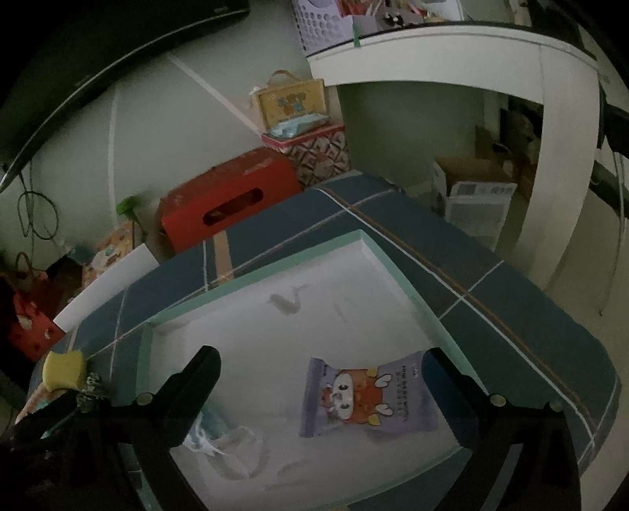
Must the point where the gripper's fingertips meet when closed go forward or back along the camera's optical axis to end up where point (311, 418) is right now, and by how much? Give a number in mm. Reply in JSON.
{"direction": "forward", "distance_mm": 24}

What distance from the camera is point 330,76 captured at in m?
0.491

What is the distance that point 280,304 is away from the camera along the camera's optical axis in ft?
0.828

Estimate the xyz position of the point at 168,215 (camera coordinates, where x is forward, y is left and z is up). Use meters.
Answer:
(0.448, 0.331, 0.136)

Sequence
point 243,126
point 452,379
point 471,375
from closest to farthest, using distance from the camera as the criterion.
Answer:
point 452,379 → point 471,375 → point 243,126

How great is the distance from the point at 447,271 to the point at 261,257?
0.771 ft

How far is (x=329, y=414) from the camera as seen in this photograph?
0.148m

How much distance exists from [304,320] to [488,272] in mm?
204

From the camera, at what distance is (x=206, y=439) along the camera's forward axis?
0.156 metres

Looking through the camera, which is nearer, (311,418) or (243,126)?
(311,418)

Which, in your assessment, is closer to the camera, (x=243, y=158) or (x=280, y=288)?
(x=280, y=288)

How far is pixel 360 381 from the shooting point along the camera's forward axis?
14.8cm

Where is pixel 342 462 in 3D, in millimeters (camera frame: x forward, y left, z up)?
(138, -18, -136)

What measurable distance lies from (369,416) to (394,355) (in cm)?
6.6

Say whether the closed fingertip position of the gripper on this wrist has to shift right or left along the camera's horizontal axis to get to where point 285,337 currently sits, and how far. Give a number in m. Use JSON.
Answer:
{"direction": "left", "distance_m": 0.032}

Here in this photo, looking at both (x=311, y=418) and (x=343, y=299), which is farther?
(x=343, y=299)

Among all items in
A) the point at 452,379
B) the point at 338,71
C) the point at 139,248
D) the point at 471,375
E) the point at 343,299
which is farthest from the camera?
the point at 338,71

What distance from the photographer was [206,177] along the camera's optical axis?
0.568 meters

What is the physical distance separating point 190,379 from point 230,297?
192mm

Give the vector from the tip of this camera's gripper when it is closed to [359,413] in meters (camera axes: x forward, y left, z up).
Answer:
(0.007, -0.025, -0.051)

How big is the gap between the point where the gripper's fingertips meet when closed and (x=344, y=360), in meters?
0.078

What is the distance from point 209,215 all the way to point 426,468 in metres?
0.557

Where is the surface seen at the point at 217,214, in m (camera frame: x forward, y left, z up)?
(0.491, 0.224, 0.139)

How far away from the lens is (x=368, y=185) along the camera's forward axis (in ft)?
1.313

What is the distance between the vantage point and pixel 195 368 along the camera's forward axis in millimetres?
82

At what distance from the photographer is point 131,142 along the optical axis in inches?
18.26

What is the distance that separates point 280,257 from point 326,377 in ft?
0.619
